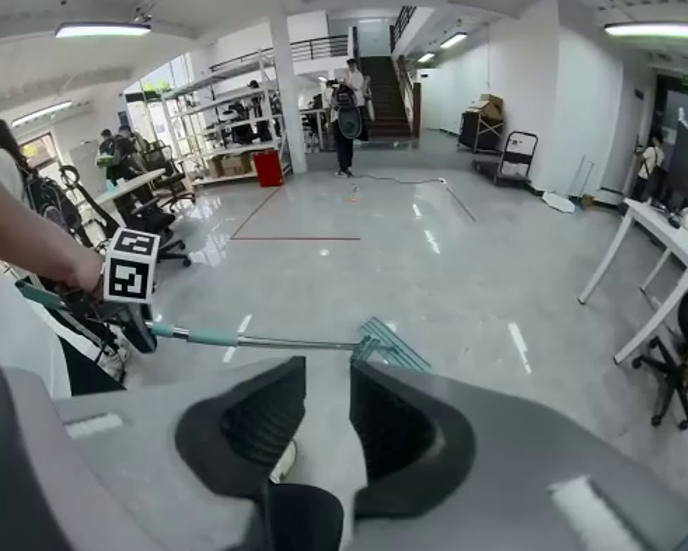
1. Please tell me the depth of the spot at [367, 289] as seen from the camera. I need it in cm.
124.1 cm
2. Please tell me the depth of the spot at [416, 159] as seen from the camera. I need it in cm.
294.8 cm
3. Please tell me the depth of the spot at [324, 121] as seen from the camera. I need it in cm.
293.2 cm
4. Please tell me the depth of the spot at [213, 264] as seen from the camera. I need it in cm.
145.9 cm
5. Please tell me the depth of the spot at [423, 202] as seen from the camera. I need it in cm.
206.8 cm
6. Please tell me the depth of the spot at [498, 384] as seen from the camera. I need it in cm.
78.6 cm
